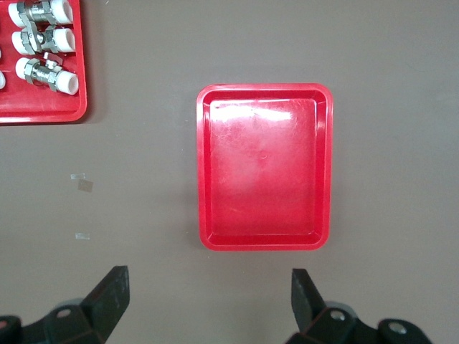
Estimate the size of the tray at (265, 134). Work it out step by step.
Actual span ≈ 32.9 cm
Edge pixels: (264, 84), (264, 249)
Span in the image = 249 - 84 = 165 px
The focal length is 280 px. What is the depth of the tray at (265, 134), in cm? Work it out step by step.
Depth = focal length · actual span / span in the image = 280 · 32.9 / 165 = 55.8 cm
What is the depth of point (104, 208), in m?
0.59
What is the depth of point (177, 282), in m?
0.61
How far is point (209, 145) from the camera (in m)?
0.56
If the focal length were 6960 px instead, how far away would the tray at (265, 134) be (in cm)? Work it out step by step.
Depth = focal length · actual span / span in the image = 6960 · 32.9 / 165 = 1387.8 cm
